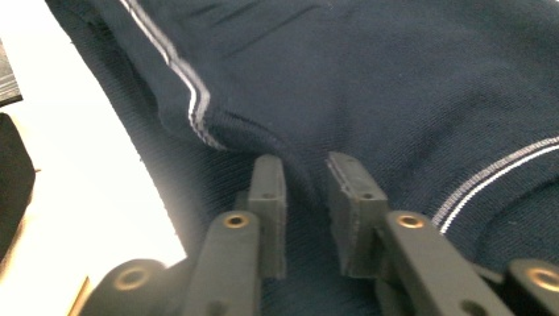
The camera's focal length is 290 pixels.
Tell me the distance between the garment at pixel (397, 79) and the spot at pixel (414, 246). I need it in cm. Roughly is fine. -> 16 cm
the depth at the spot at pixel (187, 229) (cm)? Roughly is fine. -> 13 cm
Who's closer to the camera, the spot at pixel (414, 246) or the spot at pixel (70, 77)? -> the spot at pixel (414, 246)
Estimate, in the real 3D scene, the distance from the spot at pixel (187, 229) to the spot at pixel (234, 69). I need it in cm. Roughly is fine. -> 11 cm
